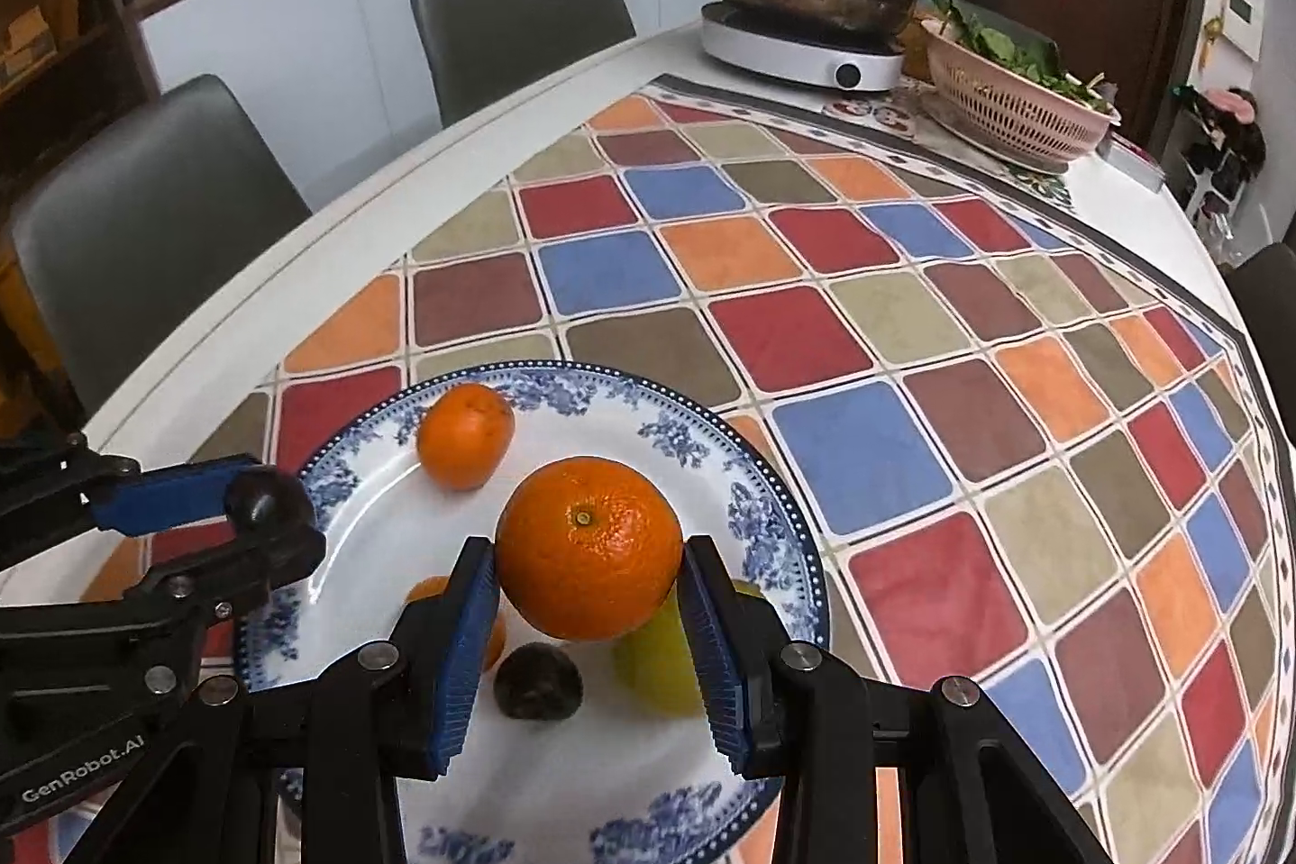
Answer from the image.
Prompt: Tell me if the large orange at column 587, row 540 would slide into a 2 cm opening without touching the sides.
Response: no

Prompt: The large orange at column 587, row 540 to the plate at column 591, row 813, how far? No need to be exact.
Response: Best guess: 11 cm.

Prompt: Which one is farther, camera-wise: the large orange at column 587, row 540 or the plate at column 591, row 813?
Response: The plate is deeper.

